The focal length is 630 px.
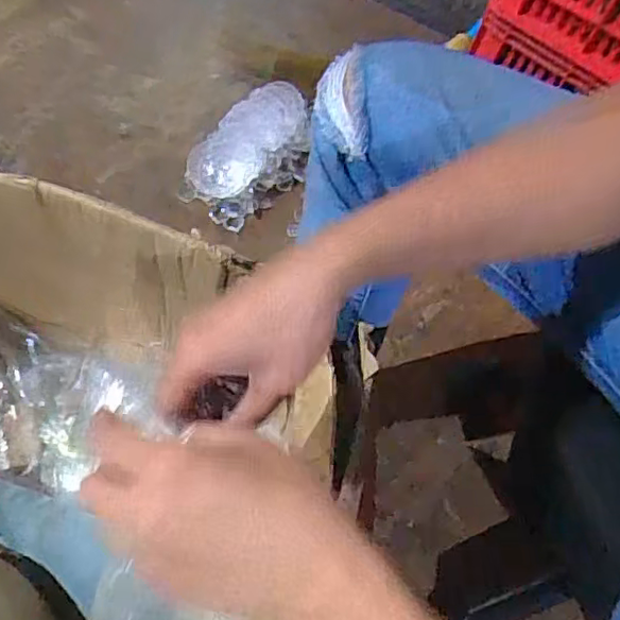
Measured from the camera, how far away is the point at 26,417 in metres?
0.76

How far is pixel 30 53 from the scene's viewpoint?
1163mm

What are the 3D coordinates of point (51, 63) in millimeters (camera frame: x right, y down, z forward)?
(-502, -478, 1165)

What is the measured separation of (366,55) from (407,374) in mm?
548

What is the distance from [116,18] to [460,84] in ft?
3.36

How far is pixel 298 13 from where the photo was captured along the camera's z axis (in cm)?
137.5

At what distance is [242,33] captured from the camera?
1281mm

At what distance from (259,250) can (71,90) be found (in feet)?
1.55

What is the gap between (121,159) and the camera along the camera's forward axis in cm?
109.8

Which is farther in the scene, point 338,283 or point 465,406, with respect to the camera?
point 465,406

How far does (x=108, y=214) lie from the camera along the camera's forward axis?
0.56 meters

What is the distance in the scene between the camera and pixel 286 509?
0.28m

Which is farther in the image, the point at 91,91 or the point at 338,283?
the point at 91,91

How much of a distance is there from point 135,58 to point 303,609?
1.20m

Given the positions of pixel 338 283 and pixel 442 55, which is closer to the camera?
pixel 338 283

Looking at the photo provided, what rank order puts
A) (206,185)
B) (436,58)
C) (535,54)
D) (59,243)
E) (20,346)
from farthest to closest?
(206,185)
(535,54)
(20,346)
(59,243)
(436,58)

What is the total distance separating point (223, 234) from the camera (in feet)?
3.52

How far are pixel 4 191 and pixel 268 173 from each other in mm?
591

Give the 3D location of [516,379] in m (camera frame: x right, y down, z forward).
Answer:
(0.284, 0.098, 0.944)

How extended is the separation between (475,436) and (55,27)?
1.10 m

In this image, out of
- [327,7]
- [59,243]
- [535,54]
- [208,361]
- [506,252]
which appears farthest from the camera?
[327,7]

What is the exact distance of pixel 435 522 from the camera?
893 mm

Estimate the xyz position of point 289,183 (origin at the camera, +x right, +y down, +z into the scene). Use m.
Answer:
(-0.043, -0.225, 1.127)
